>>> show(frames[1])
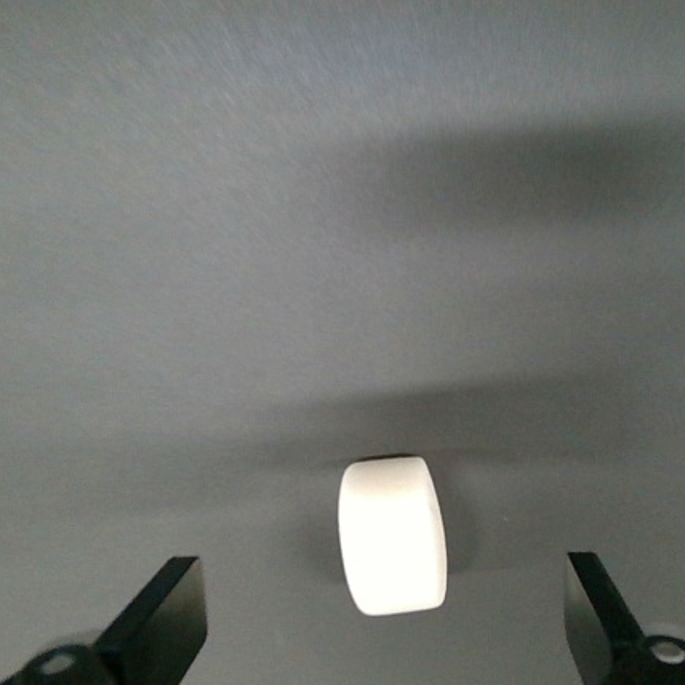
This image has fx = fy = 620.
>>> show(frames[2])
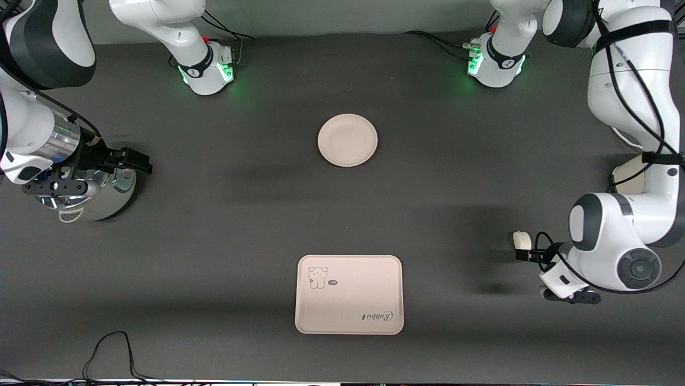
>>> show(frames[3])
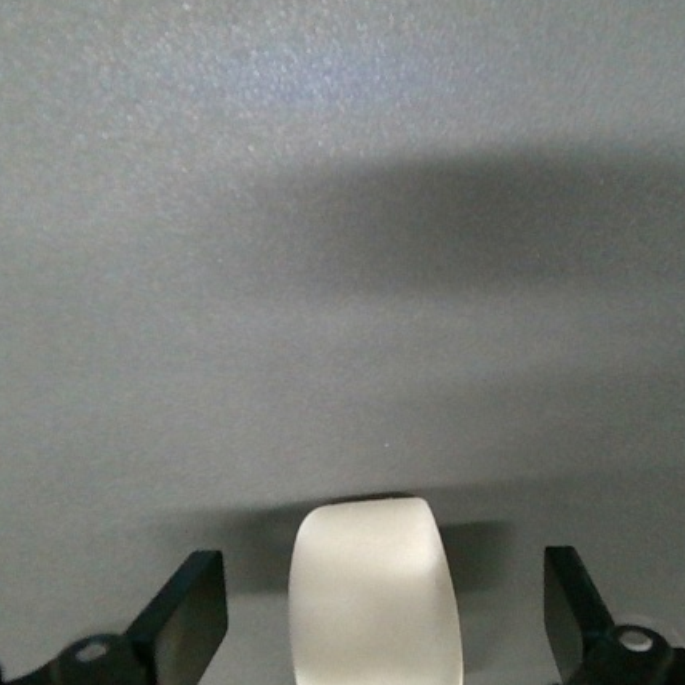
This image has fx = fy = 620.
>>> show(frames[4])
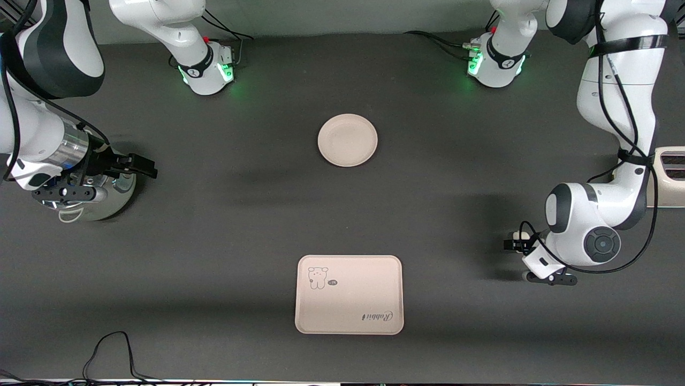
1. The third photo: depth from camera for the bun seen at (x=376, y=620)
12.9 centimetres.
